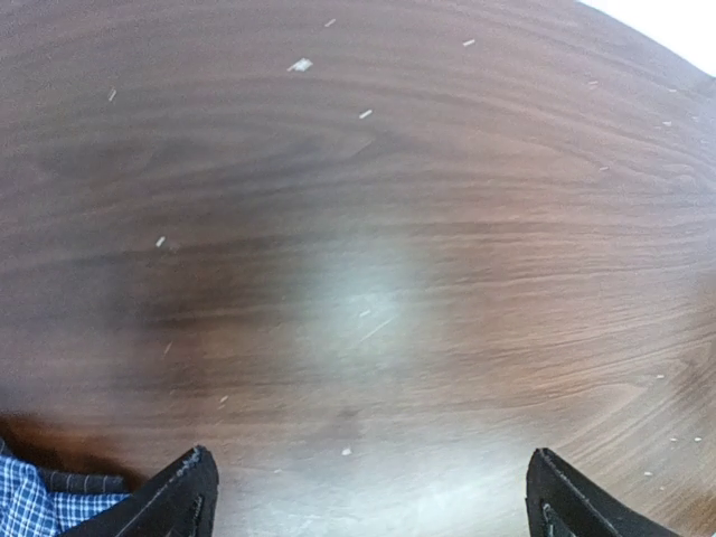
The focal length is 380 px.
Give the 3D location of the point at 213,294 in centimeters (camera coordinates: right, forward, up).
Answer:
(-8.1, 18.7, -0.8)

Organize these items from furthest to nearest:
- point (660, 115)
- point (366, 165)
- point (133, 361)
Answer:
point (660, 115)
point (366, 165)
point (133, 361)

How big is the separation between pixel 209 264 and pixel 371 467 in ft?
0.467

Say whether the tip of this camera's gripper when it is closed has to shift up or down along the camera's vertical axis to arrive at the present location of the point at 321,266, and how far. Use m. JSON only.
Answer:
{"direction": "up", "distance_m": 0.060}

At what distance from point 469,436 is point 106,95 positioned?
31.6cm

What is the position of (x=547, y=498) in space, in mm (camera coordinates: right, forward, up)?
(46, 77, -55)

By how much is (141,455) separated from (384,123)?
243 mm

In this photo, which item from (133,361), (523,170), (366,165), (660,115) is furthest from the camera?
(660,115)

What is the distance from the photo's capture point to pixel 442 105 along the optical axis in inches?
9.34

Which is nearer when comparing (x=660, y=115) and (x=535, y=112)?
(x=535, y=112)

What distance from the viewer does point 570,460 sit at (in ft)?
0.737

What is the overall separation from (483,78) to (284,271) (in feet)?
0.680

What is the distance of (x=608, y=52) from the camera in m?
0.310

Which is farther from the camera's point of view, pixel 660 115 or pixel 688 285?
pixel 660 115

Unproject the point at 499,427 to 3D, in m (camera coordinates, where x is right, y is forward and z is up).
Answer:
(0.083, 0.215, -0.093)

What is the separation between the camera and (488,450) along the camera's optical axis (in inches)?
8.30

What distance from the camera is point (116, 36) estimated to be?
0.189m

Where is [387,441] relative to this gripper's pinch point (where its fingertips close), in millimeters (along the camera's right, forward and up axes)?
(10, 104, -37)

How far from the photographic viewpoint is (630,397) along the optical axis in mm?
246

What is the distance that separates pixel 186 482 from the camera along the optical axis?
7.6 centimetres

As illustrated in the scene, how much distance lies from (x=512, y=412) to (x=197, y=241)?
0.215m

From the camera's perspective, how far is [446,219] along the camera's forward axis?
22.5 cm

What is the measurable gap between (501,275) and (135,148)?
0.784 feet

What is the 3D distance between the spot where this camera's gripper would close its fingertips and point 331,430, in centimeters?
10.4

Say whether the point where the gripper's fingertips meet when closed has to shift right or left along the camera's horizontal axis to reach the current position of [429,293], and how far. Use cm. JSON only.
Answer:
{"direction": "right", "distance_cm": 3.5}

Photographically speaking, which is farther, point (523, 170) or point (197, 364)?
point (523, 170)

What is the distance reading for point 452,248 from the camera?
223 millimetres
